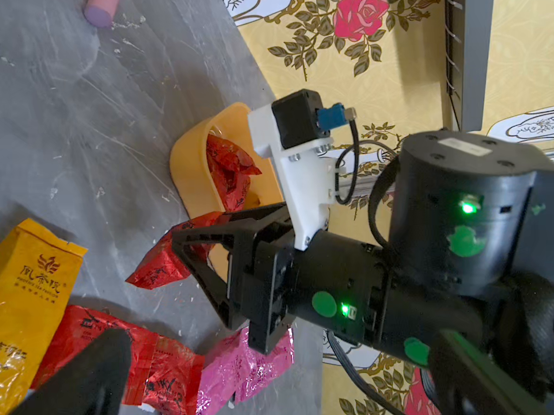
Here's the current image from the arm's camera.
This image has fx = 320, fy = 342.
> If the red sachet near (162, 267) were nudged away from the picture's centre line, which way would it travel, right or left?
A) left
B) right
A
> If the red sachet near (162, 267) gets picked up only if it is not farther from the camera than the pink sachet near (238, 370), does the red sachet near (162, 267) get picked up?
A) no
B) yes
B
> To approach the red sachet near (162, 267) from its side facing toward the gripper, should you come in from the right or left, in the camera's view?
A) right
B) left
A
